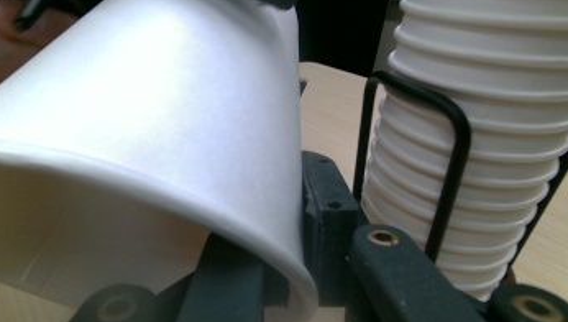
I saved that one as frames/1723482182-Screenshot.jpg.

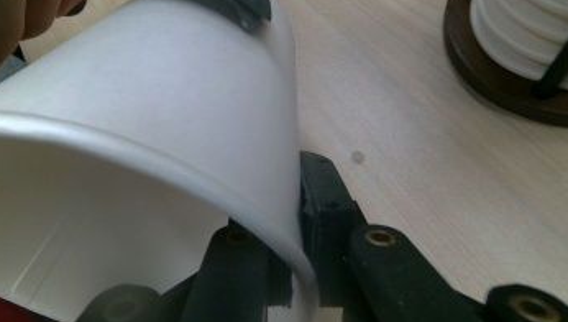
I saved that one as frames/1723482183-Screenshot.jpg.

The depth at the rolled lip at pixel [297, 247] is 73 mm.
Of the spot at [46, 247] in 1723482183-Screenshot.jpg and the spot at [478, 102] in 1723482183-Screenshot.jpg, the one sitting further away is the spot at [478, 102] in 1723482183-Screenshot.jpg.
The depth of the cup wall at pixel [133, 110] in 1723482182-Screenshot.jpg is 60 mm.
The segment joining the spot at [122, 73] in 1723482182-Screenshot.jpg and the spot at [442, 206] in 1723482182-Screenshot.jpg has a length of 150 mm.
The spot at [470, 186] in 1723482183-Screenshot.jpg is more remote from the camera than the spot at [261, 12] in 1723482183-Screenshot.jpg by 57 mm.
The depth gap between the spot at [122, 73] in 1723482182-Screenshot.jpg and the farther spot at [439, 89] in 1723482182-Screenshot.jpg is 91 mm.
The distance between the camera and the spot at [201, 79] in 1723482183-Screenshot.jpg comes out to 73 mm.
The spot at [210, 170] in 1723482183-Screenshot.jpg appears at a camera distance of 62 mm.
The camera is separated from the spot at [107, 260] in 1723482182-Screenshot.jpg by 127 mm.
